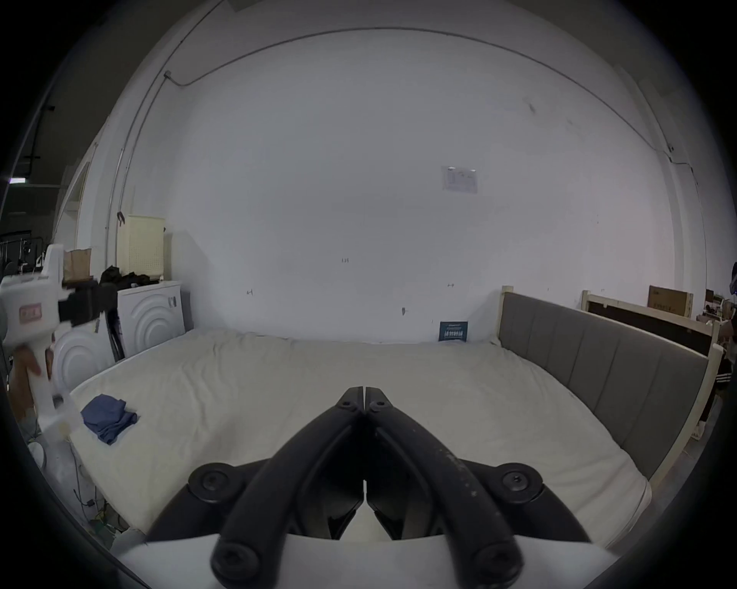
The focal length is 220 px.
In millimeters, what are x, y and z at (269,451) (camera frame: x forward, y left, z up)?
(394, 235, -372)

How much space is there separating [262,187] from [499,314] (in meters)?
1.656

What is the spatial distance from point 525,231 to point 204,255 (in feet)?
7.215

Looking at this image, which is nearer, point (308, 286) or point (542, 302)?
point (542, 302)

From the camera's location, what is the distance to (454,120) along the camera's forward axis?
103.9cm

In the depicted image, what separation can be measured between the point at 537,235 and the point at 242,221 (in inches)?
76.31

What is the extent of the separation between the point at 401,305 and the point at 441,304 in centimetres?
23.4

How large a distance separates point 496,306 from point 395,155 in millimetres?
1096

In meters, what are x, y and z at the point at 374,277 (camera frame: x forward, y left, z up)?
(1.219, -0.032, 0.097)

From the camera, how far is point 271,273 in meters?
1.258

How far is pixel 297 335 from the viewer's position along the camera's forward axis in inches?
50.86

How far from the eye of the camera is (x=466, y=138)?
1055 mm

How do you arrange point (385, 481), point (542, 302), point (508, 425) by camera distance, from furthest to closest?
point (542, 302), point (508, 425), point (385, 481)

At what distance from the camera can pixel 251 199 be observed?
120.4cm

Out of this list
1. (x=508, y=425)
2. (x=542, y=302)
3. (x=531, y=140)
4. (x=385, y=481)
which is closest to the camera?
(x=385, y=481)

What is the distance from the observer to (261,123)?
1113 mm

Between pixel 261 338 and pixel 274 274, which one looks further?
pixel 274 274

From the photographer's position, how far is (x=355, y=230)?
3.909ft

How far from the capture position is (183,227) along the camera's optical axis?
4.163ft

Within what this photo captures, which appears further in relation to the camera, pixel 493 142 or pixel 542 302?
pixel 493 142

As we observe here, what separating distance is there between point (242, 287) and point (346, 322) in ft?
2.411

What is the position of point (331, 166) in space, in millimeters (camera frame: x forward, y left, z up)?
(1146, 225, 765)

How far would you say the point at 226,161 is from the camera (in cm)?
117.1
